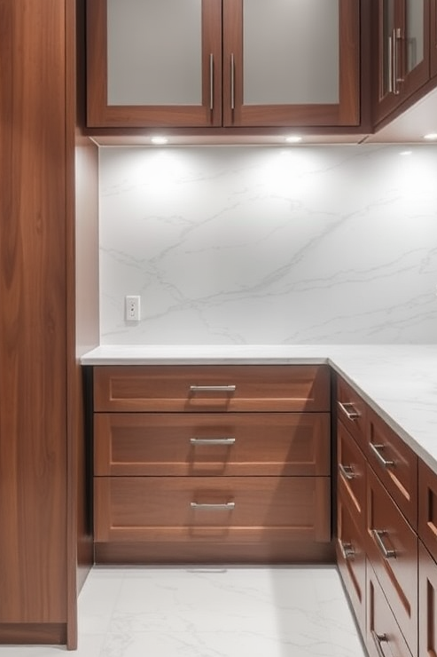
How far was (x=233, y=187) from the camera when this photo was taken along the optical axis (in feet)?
12.6

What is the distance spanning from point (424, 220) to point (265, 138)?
80cm

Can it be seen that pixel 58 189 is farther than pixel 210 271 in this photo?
No

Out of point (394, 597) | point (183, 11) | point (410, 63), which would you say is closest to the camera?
point (394, 597)

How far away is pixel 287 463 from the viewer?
3.46m

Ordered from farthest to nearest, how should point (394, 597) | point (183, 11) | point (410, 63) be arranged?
point (183, 11)
point (410, 63)
point (394, 597)

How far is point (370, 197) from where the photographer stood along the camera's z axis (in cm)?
385

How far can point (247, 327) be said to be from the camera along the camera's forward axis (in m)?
3.89

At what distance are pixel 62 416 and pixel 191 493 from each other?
76cm

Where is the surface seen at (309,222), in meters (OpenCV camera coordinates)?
(0.39, -0.45, 3.87)

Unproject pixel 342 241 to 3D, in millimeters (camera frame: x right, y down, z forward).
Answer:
(527, -369, 3870)

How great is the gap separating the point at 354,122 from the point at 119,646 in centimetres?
202

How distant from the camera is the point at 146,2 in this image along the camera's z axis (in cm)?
333

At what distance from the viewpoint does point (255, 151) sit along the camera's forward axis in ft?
12.6

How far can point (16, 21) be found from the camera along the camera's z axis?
9.38 ft

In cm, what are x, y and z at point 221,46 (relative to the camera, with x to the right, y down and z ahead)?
(1, -103, 334)

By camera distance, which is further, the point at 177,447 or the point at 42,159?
the point at 177,447

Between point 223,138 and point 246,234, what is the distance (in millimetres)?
513

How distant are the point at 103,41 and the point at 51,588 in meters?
1.93

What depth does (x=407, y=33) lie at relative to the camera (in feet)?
9.38

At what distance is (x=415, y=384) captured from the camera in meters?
2.73

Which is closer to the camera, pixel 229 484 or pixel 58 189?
pixel 58 189

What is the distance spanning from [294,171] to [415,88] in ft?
3.81
